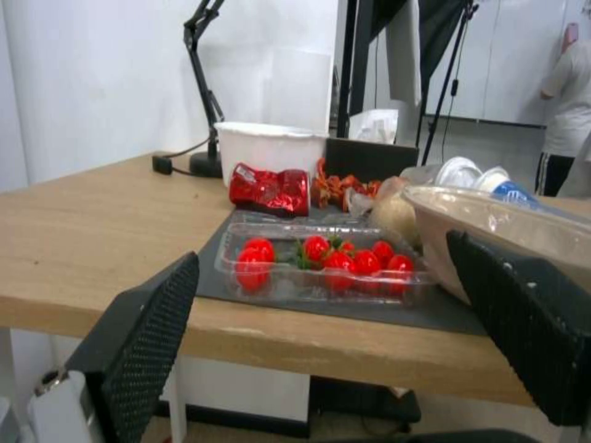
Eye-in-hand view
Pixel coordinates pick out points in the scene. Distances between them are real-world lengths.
Measured point to point, pixel <298, 365> and pixel <227, 45> are 740 millimetres apart.
Measured point to point, pixel <370, 230> and pixel <101, 261> are 282 millimetres apart.
Measured point to point, pixel <322, 427> and pixel <409, 213> are 916 millimetres apart.
Pixel <473, 134> is at a depth of 2783 millimetres.
